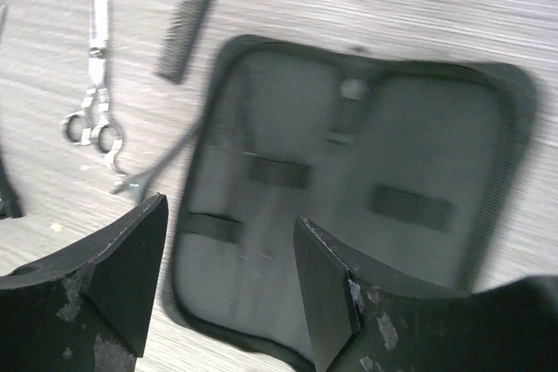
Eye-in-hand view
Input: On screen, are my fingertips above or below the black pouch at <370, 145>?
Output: Below
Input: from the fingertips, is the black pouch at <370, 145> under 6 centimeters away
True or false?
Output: False
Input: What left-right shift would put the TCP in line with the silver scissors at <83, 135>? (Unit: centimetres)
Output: 12.1 centimeters left
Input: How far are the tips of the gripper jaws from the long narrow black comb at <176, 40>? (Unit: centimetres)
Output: 16.7 centimeters
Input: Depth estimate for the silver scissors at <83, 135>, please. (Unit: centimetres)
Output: 27.7 centimeters
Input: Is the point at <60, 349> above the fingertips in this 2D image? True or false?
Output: False
